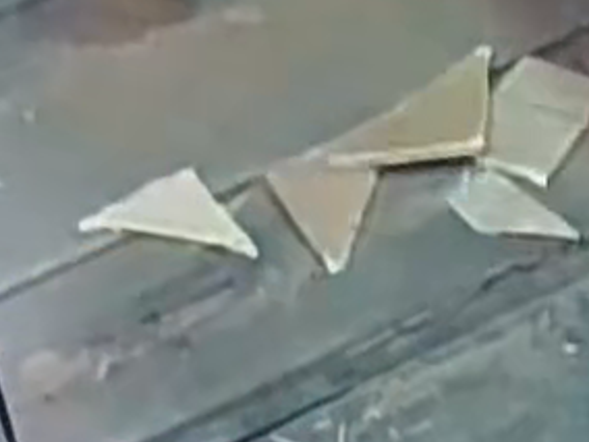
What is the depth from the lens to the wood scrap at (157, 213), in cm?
76.1
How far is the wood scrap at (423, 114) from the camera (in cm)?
76.5
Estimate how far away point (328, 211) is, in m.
0.76
